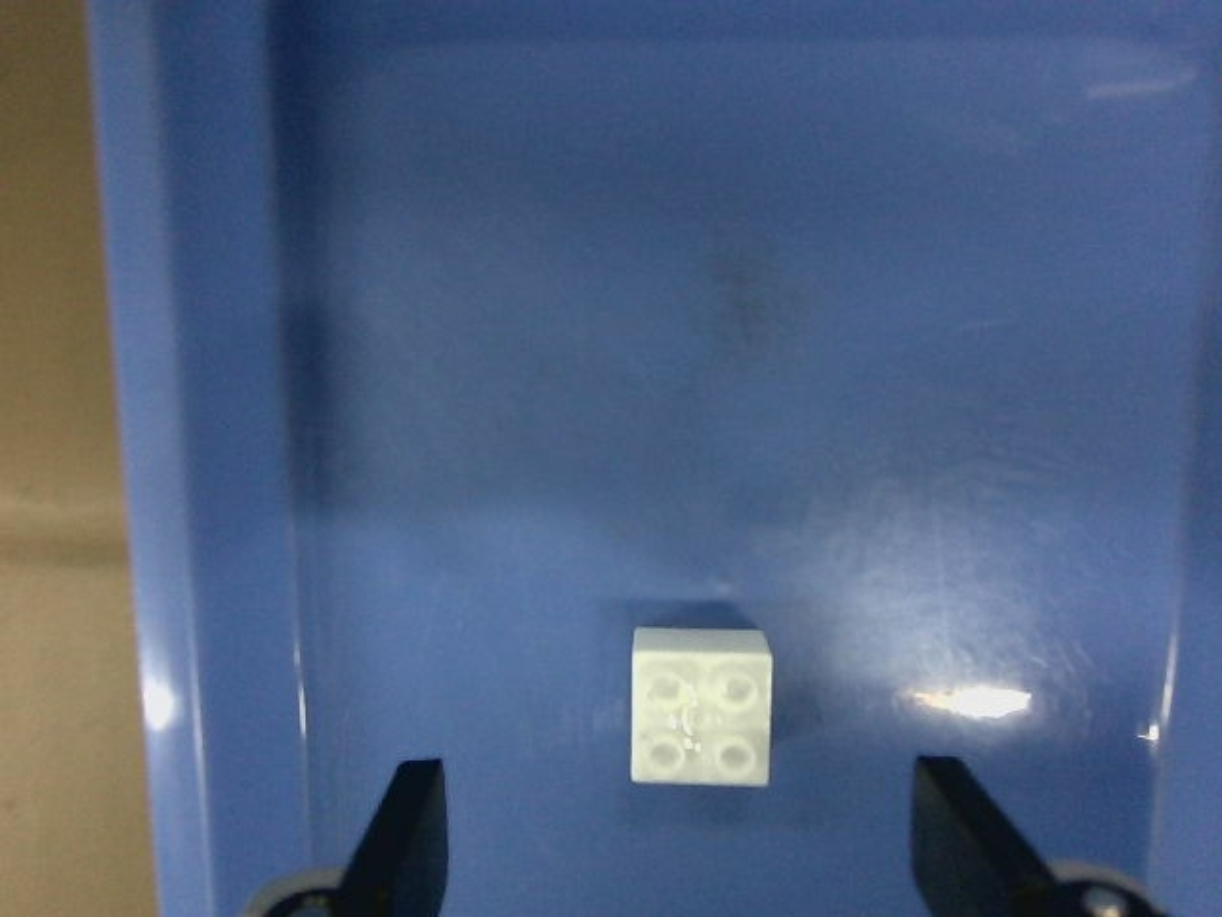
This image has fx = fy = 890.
Would the white block @ 701,682 go between two walls 10 mm apart? Return JSON.
=> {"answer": false}
